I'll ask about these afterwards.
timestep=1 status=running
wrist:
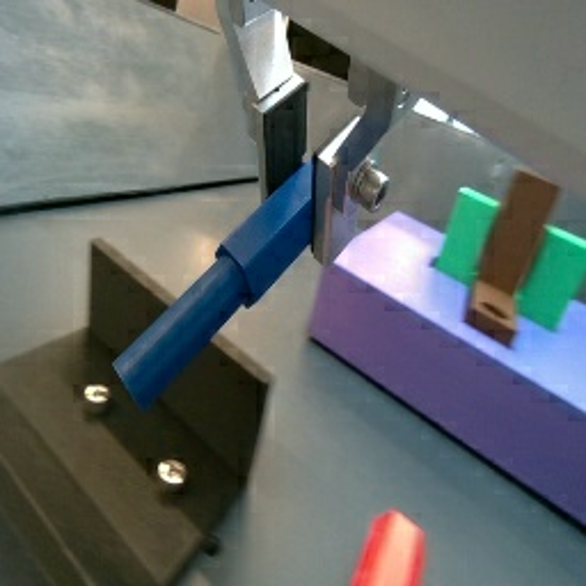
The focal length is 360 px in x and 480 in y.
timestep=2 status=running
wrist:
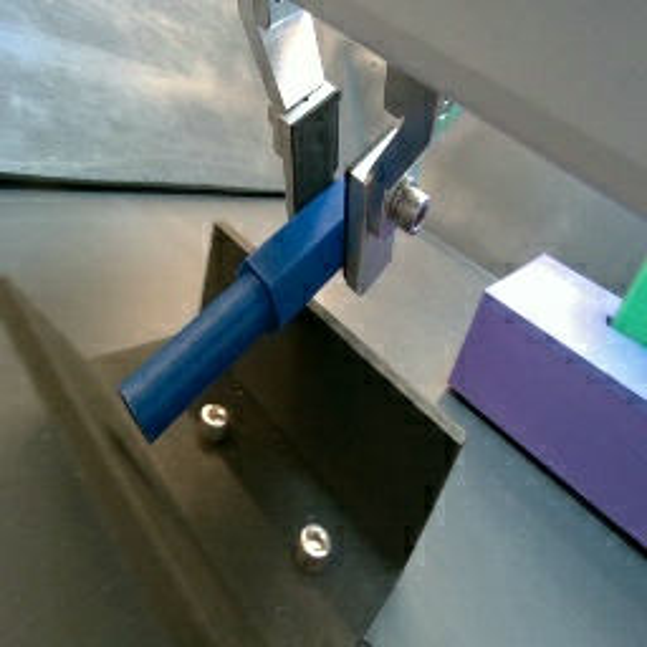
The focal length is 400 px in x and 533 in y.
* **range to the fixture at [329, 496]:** 144 mm
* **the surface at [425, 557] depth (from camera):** 149 mm
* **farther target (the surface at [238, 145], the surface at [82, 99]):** the surface at [238, 145]
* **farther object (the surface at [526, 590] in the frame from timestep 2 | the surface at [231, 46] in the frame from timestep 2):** the surface at [231, 46] in the frame from timestep 2
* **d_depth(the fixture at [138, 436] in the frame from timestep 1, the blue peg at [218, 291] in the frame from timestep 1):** 54 mm
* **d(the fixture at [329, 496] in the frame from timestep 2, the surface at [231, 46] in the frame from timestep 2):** 381 mm
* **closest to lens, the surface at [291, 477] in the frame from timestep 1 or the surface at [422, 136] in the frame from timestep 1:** the surface at [291, 477] in the frame from timestep 1
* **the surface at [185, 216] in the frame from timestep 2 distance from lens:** 301 mm
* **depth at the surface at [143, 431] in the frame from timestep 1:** 169 mm
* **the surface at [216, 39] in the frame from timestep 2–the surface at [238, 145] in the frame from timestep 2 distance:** 87 mm
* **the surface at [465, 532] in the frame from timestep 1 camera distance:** 189 mm
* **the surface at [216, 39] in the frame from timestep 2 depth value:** 392 mm
